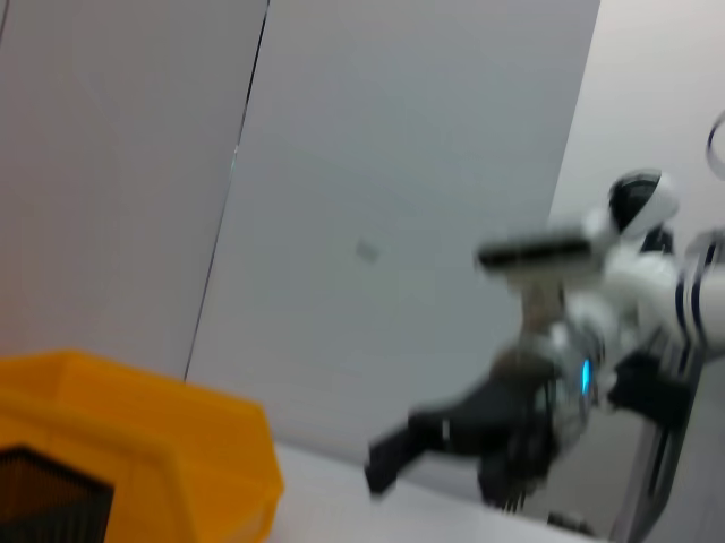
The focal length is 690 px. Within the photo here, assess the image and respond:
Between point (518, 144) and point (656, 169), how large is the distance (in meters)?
1.838

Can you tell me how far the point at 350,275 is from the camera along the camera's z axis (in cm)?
87.0

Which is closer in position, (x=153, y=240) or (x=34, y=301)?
(x=34, y=301)

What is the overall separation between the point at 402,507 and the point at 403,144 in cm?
43.0

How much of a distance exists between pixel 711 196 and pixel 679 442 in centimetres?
100.2

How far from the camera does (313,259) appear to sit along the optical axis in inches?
34.58

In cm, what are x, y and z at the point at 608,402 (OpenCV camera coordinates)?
(69.3, 34.9, 190.2)

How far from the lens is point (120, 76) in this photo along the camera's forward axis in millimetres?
637

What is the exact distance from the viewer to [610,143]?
246.7 centimetres

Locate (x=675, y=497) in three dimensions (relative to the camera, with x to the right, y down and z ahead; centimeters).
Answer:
(84.0, 58.5, 182.9)

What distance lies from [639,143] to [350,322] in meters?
1.957

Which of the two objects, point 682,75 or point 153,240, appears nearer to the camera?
point 153,240

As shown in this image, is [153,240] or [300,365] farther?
[300,365]

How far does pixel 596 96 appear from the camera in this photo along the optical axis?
248.6 cm

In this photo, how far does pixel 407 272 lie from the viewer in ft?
2.816

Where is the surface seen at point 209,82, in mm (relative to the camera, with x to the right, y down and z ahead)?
(-167, -221, 794)

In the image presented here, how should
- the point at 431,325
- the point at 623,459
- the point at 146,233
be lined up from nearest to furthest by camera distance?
the point at 146,233, the point at 431,325, the point at 623,459

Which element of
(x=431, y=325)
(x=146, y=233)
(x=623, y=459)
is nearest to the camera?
(x=146, y=233)

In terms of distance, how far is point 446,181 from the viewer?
0.852 metres

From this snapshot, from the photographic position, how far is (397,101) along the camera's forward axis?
86.4cm

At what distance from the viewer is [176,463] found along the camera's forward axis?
0.422 metres

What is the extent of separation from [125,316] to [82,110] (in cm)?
23.3

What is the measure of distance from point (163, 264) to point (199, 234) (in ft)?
0.276
